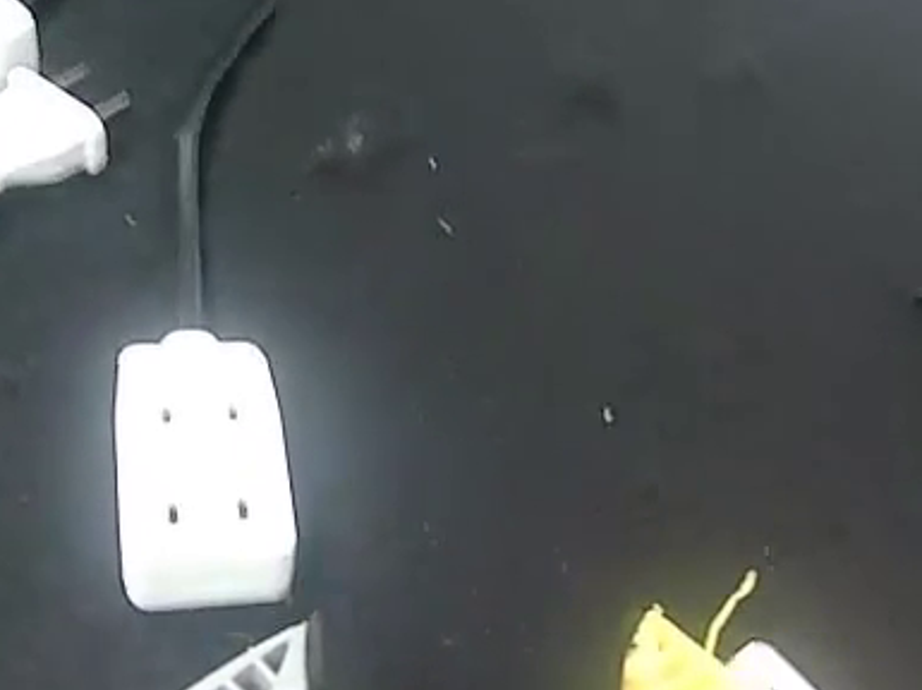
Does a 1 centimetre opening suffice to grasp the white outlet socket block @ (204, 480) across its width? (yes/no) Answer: no
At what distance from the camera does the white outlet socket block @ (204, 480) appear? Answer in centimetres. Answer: Close to 19.5 centimetres.
